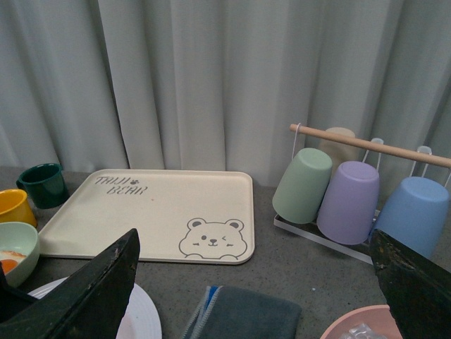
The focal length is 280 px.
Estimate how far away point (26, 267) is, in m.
0.393
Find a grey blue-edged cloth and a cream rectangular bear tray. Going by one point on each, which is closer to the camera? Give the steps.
Grey blue-edged cloth: at (229, 312), depth ≈ 35.8 cm
Cream rectangular bear tray: at (190, 215), depth ≈ 54.3 cm
Depths: 35.8 < 54.3
Closer to the camera: grey blue-edged cloth
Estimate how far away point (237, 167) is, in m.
0.654
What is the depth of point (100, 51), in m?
0.531
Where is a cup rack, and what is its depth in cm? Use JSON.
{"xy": [309, 231], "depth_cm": 48.7}
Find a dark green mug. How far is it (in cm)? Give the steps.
Position in the image: (43, 180)
Edges: (37, 166), (47, 208)
Size in pixels = √((47 - 37)² + (208 - 166)²) = 43 px
True size ≈ 9.0 cm
Depth = focal length × true size / size in pixels = 280 × 9.0 / 43 = 58.6 cm
